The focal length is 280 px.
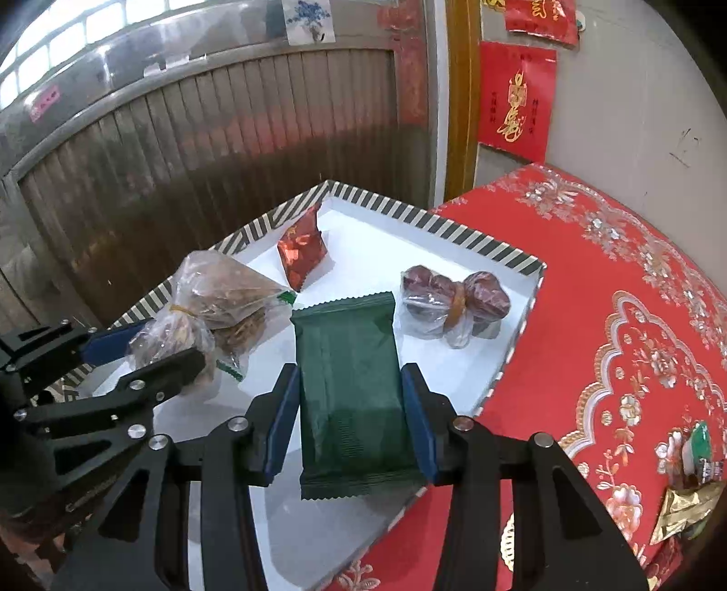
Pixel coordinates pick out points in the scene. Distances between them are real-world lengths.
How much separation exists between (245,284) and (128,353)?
85mm

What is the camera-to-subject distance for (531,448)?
61mm

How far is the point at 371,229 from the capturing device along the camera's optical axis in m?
0.262

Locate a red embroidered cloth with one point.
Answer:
(626, 318)

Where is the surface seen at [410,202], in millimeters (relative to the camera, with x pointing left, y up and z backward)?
(-144, 226, -621)

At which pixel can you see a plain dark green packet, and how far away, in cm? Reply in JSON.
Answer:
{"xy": [352, 387], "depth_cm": 11.6}

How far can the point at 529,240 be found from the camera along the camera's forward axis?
0.246m

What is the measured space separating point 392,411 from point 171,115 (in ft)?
1.233

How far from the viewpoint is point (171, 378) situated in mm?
111

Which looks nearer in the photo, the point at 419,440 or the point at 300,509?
the point at 419,440

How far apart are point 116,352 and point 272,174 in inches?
13.21

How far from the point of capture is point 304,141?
0.373m

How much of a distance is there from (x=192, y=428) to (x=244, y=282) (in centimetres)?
10.1

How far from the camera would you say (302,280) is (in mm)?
217

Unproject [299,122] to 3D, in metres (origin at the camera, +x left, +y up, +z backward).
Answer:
(0.073, 0.256, -0.348)

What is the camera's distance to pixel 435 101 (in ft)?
1.483

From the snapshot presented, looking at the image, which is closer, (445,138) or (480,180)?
(445,138)

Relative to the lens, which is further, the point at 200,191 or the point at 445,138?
the point at 445,138

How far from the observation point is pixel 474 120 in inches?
19.11
